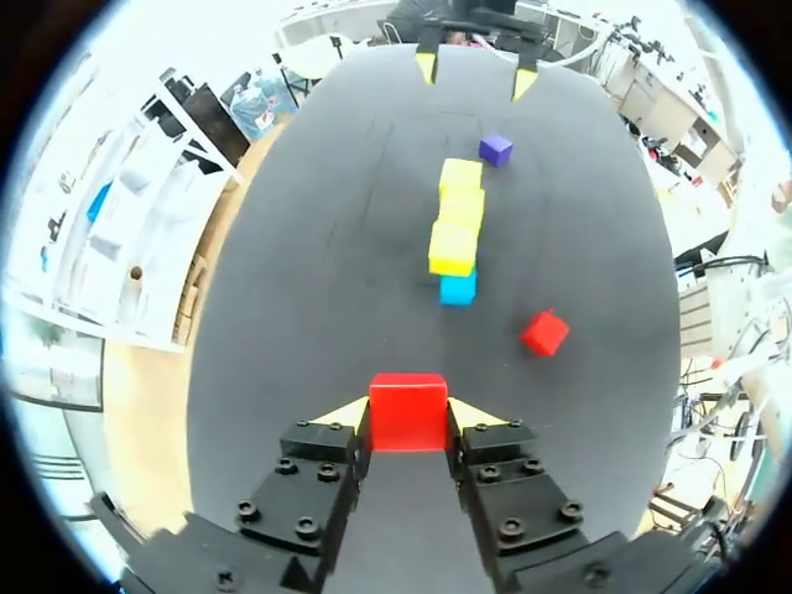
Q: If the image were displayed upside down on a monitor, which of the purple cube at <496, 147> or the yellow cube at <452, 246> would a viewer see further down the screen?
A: the purple cube
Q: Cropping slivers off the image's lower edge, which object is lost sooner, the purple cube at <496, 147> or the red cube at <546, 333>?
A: the red cube
